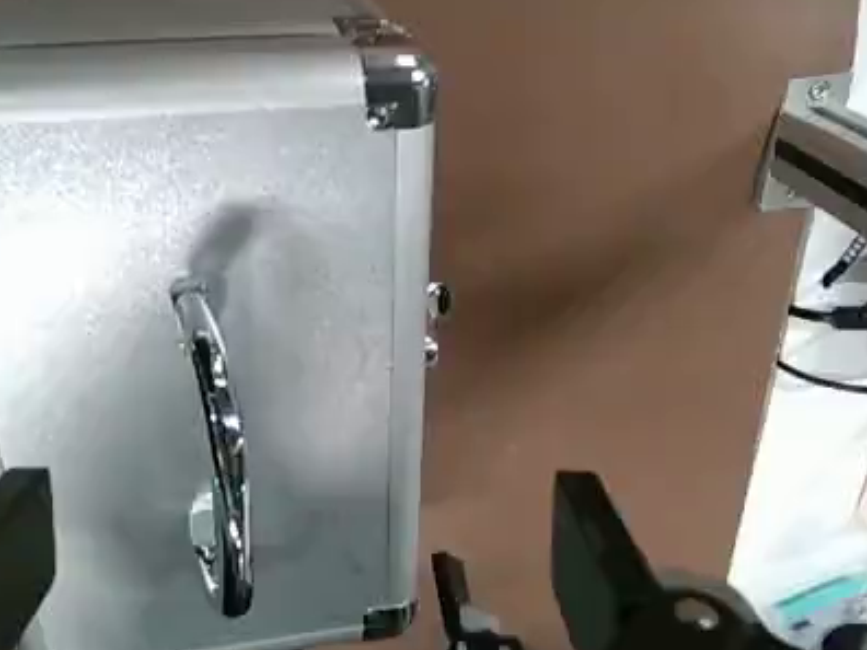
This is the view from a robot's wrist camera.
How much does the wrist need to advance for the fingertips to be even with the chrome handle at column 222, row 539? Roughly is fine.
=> ~8cm
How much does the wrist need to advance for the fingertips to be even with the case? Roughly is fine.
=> ~9cm
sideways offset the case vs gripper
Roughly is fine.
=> left by 5cm
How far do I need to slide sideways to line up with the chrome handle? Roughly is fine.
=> left by 3cm
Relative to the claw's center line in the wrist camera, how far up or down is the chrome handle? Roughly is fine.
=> down by 6cm
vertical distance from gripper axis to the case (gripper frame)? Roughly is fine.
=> up by 5cm
